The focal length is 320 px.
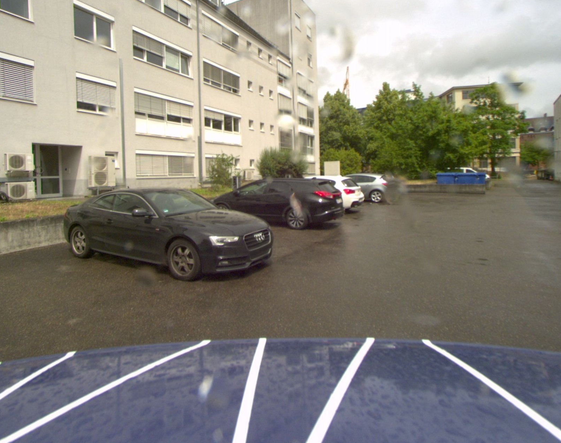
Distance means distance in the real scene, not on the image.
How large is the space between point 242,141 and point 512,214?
1668 cm

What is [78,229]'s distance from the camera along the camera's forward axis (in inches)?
227

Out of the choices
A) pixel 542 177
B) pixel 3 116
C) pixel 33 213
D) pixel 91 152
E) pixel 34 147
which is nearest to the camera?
pixel 33 213

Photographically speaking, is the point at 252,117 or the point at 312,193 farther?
the point at 252,117

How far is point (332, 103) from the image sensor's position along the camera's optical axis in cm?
4600

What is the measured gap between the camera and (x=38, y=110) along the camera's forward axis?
11.0 m

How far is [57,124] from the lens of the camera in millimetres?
11675

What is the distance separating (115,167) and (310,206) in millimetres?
10328

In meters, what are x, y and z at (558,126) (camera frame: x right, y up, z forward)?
(30.46, 10.51, 35.72)

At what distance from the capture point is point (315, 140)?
35.9 m

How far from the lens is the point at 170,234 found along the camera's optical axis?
15.9 ft

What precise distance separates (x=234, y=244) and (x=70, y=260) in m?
4.11

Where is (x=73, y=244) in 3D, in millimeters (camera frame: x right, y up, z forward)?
(-4073, -436, 6141)

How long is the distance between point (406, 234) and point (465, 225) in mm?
2388

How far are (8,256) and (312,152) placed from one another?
3230 centimetres

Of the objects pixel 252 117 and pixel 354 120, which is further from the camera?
pixel 354 120

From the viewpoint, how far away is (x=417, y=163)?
2802 cm

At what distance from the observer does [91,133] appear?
1292 centimetres

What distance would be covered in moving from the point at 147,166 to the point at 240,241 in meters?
12.8

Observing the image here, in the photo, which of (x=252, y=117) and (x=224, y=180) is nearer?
(x=224, y=180)

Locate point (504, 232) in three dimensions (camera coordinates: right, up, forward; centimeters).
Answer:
(594, -23, 896)

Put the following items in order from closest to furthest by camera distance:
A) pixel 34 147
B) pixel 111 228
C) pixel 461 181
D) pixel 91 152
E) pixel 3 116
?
pixel 111 228 → pixel 3 116 → pixel 34 147 → pixel 91 152 → pixel 461 181

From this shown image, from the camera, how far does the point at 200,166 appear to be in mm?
19076
